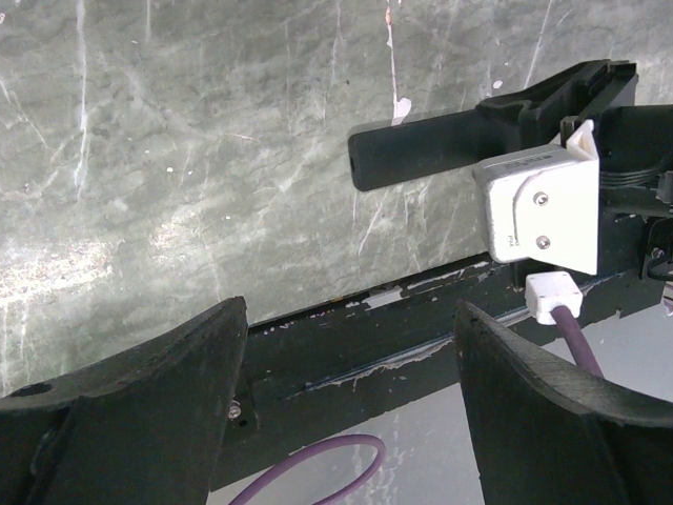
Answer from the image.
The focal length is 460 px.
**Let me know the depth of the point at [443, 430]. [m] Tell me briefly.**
The estimated depth of the point at [443, 430] from the camera is 0.438 m.

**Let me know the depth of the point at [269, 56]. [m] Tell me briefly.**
The estimated depth of the point at [269, 56] from the camera is 0.268 m.

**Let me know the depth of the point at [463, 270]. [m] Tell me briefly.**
The estimated depth of the point at [463, 270] from the camera is 0.377 m.

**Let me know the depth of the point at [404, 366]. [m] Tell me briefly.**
The estimated depth of the point at [404, 366] from the camera is 0.386 m.

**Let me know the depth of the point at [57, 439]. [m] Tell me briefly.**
The estimated depth of the point at [57, 439] from the camera is 0.061 m.

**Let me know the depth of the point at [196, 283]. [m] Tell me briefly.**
The estimated depth of the point at [196, 283] from the camera is 0.303 m.

